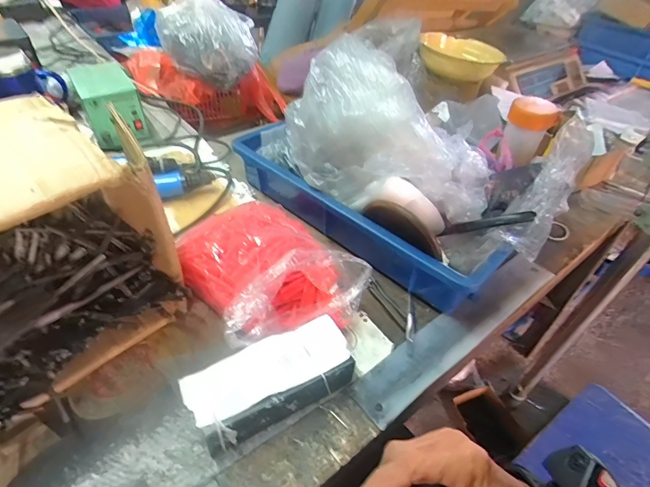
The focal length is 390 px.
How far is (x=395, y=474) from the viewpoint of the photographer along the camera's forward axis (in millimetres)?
249

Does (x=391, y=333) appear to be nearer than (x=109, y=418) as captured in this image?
No

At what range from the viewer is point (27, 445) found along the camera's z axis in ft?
1.143

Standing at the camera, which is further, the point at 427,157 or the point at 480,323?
the point at 480,323

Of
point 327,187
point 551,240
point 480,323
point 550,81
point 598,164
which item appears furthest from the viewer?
point 550,81

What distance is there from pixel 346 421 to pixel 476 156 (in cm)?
35.8

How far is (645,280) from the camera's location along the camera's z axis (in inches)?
55.14

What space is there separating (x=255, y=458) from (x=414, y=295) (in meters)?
0.262

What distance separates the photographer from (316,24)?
1.564 metres

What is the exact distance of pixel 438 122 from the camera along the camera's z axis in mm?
686

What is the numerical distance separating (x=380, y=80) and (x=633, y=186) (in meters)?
0.602

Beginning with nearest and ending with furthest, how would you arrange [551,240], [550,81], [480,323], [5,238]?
[5,238]
[480,323]
[551,240]
[550,81]

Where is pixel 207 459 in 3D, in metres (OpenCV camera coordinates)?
(-0.105, 0.193, 0.346)

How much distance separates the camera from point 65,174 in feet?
0.927

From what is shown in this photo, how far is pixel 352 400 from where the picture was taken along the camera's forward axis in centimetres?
39.1

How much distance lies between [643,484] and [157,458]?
0.993m

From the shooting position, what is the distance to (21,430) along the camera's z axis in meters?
0.355

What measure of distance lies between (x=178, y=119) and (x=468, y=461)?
0.796 meters

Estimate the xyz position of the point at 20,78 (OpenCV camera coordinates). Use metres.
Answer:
(-0.556, -0.301, 0.707)

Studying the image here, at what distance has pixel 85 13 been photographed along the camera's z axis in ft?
5.200

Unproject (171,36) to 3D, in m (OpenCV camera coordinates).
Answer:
(-0.342, -0.459, 0.860)

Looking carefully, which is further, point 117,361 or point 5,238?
point 117,361

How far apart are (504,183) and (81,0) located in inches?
76.75
